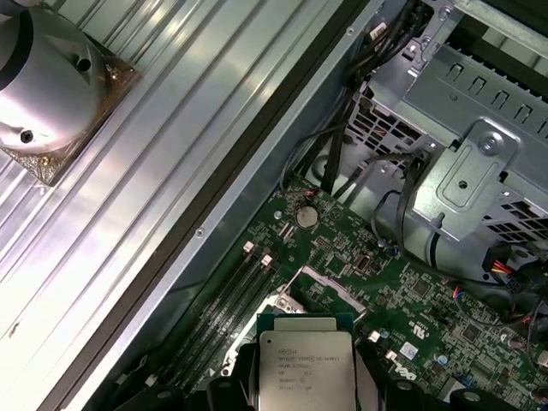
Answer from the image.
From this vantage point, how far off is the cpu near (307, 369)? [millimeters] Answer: Approximately 149 millimeters.
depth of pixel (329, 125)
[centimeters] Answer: Approximately 32.7 centimeters.
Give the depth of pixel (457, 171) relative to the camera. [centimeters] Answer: Approximately 24.1 centimeters.
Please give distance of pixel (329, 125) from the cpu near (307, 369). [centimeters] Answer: Approximately 23.7 centimeters.
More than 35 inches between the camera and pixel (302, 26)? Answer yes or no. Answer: No.
